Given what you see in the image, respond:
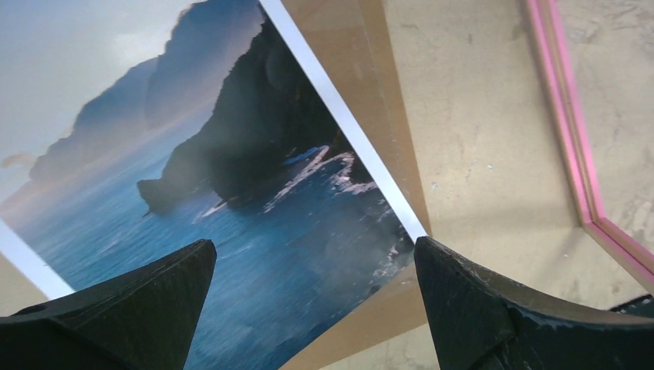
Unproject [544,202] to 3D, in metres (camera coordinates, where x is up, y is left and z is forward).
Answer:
(-0.017, -0.254, 0.393)

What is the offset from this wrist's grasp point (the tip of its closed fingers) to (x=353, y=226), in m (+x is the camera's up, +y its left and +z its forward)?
(-0.012, -0.029, 0.181)

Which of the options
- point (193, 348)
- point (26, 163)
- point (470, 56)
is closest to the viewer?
point (26, 163)

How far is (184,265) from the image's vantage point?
0.381 ft

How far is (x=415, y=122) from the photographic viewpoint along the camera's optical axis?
0.337 metres

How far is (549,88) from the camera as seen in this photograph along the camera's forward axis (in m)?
0.375

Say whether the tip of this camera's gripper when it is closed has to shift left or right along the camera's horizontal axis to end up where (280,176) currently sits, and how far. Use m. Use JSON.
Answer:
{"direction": "left", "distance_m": 0.040}

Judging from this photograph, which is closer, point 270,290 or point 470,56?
point 270,290

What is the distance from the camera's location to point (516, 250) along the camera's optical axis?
1.281ft

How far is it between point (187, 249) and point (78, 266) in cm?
21.9

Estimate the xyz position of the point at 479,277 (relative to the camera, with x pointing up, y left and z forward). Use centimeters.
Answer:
(-2.6, -4.2, 9.5)

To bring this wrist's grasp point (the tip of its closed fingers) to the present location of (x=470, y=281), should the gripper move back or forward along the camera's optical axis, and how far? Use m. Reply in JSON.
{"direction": "back", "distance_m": 0.056}

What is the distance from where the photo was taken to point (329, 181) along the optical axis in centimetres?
31.7

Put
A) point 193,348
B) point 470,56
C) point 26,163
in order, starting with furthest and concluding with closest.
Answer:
point 470,56 → point 193,348 → point 26,163

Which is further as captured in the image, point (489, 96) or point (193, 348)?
point (489, 96)

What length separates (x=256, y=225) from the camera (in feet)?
0.999

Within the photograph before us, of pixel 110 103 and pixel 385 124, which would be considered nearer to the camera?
pixel 110 103

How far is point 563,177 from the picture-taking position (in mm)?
396

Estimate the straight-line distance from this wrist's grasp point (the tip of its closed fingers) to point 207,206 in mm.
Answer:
177

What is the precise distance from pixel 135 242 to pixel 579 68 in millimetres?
504

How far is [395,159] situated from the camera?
1.091 ft

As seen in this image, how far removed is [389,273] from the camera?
34.5 cm

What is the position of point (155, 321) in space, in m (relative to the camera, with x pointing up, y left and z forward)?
(-0.039, 0.052, 0.096)

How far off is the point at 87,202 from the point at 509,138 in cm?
41.7

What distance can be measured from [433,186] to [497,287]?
27.2cm

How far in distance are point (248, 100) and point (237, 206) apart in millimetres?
95

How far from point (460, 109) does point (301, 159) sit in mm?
179
